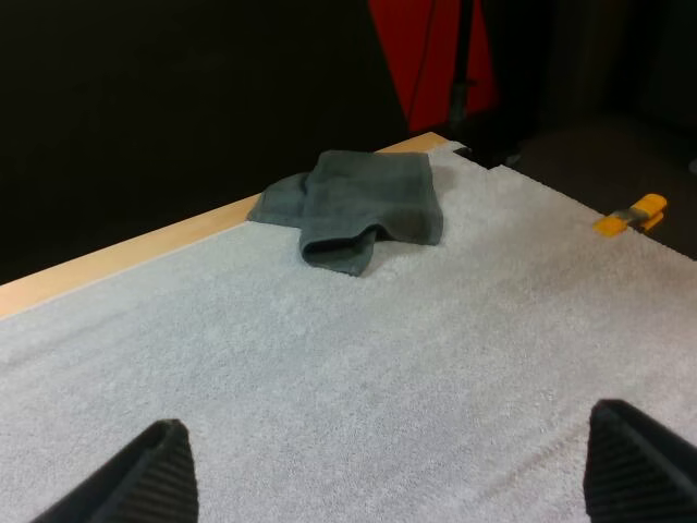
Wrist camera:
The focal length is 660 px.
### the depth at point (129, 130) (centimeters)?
69.8 centimeters

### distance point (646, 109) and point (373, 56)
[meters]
0.450 meters

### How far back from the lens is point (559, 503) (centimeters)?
42.3 centimeters

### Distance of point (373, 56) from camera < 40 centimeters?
No

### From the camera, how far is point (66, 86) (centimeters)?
64.1 centimeters

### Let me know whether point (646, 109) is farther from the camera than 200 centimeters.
No

